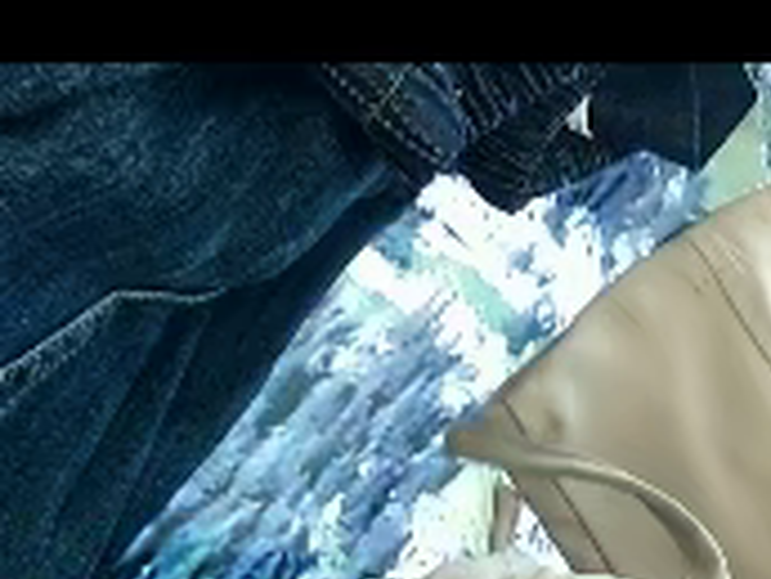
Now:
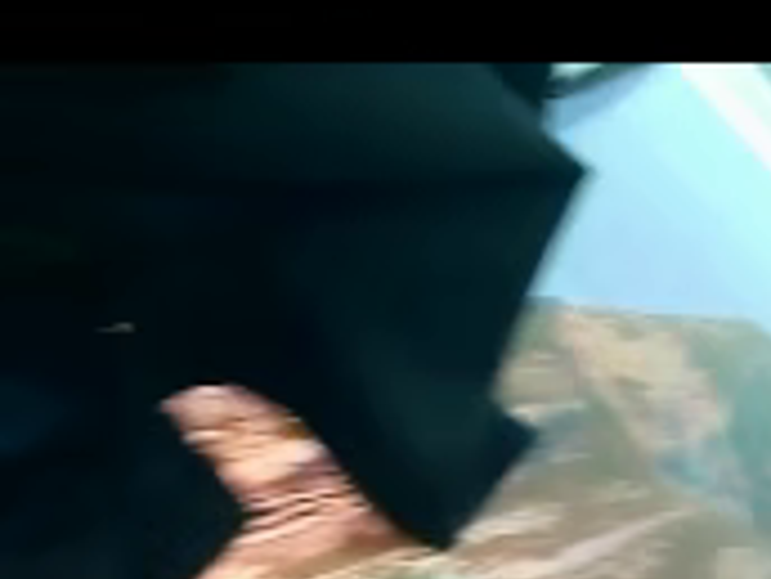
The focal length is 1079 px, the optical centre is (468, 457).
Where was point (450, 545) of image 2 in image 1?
out of view
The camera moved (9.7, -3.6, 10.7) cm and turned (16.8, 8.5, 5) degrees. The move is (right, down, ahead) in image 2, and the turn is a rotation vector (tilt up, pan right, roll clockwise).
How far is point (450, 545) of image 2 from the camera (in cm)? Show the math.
In image 1: out of view, so can't triangulate
Estimated depth ≈ 36.0 cm
